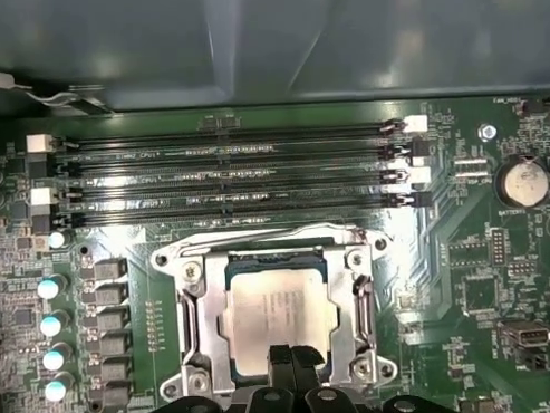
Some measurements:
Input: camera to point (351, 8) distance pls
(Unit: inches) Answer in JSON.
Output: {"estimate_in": 3.9}
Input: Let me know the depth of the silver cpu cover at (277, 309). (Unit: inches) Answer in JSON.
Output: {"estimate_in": 7.2}
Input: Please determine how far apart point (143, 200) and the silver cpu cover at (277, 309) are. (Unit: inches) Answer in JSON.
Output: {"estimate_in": 2.8}
